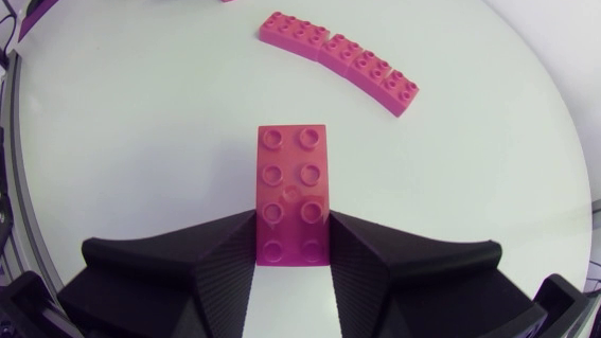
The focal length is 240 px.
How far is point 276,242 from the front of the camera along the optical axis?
0.103 meters

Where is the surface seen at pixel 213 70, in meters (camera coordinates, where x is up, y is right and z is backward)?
(0.092, -0.082, -0.203)

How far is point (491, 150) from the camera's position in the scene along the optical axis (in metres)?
0.212

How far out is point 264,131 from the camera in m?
0.112

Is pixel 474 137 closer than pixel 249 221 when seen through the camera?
No

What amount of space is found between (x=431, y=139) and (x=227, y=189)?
187 millimetres

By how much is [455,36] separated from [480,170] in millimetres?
210

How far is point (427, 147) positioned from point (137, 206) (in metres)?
0.258

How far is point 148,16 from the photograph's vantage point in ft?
0.726

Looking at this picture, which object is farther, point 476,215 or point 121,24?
point 121,24

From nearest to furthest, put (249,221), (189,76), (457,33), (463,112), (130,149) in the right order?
(249,221) < (130,149) < (189,76) < (463,112) < (457,33)

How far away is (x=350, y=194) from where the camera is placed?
18.3 cm

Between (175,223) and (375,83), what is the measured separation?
200 mm

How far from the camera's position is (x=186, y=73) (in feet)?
0.654

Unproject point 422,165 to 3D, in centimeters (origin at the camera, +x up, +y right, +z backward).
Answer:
(0.1, 10.9, -19.6)

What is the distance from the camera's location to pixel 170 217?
16.3cm

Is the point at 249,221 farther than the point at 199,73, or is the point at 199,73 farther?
the point at 199,73

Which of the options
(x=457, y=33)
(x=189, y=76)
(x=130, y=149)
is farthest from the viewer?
(x=457, y=33)

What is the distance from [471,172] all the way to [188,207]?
10.24 inches

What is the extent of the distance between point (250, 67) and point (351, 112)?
0.102 metres

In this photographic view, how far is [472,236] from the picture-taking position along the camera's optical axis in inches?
7.16

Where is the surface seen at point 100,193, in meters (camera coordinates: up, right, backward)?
(-0.026, -0.177, -0.159)

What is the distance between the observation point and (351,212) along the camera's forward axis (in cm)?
17.9
